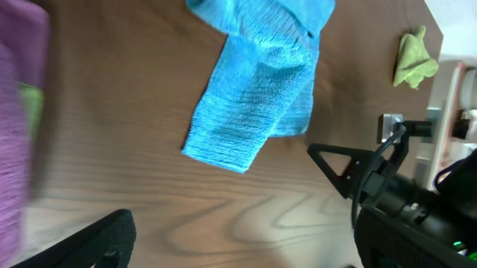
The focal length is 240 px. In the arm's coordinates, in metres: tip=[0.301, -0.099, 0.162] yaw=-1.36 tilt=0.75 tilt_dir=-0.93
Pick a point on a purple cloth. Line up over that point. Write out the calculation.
Purple cloth: at (13, 138)
Going straight down, the gripper lands at: (119, 145)
Gap right in the image ≈ -0.067 m
Gap up in the image ≈ 0.025 m
Image right, in the arm's axes = (cos(yaw), sin(yaw)) = (cos(-1.36), sin(-1.36)) = (0.209, -0.978)
Image up, in the arm's axes = (-sin(yaw), cos(yaw)) = (0.978, 0.209)
Move = gap right × image right + gap up × image up = -0.067 × (0.209, -0.978) + 0.025 × (0.978, 0.209) = (0.010, 0.071) m
New position = tip + move = (0.301, -0.099) + (0.010, 0.071) = (0.311, -0.028) m
Length of the move = √(0.010² + 0.071²) = 0.072 m
Already lined up (within 0.02 m)? 0.072 ≥ 0.02, so no
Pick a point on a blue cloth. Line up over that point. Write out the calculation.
Blue cloth: at (254, 107)
Going straight down, the gripper lands at: (119, 145)
Gap right in the image ≈ 0.140 m
Gap up in the image ≈ 0.032 m
Image right, in the arm's axes = (cos(yaw), sin(yaw)) = (cos(-1.36), sin(-1.36)) = (0.209, -0.978)
Image up, in the arm's axes = (-sin(yaw), cos(yaw)) = (0.978, 0.209)
Move = gap right × image right + gap up × image up = 0.140 × (0.209, -0.978) + 0.032 × (0.978, 0.209) = (0.061, -0.130) m
New position = tip + move = (0.301, -0.099) + (0.061, -0.130) = (0.362, -0.229) m
Length of the move = √(0.061² + (-0.130)²) = 0.144 m
Already lined up (within 0.02 m)? 0.144 ≥ 0.02, so no
